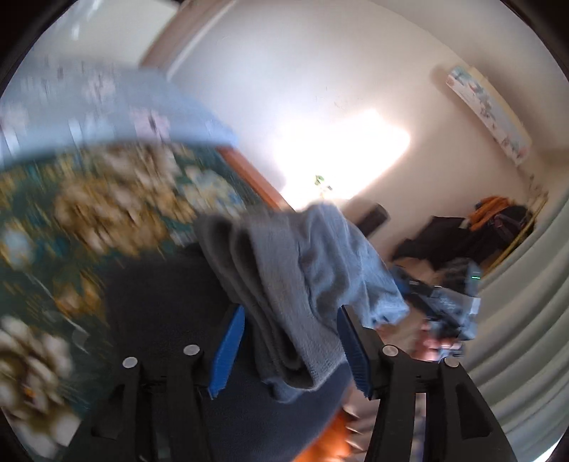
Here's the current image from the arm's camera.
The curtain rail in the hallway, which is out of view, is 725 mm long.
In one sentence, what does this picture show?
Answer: A tilted indoor view shows a black gripper with blue-lined fingers at a piece of soft blue-grey fabric, beside a bed-like surface with floral bedding.
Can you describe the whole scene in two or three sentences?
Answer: The camera is tilted in a room with pale walls, with dark floral-patterned bedding on the left and a bright patch of light on the wall. A blue-grey cloth lies bunched over something dark in the middle, with black gripper fingers in front of it. Another dark mechanical device is near the cloth's far end on the right, and a panel or picture is on the wall above.
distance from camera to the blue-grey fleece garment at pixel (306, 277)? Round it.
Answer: 16 centimeters.
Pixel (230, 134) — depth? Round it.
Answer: 79 centimeters.
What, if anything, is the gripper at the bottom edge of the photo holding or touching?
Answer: A soft blue-grey cloth or garment
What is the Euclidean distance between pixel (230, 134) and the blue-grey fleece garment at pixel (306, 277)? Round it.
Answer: 83 centimeters.
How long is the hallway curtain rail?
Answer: 725 mm
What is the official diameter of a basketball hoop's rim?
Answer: 18 inches (about 46 cm)
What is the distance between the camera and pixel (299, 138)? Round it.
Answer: 183 centimeters.
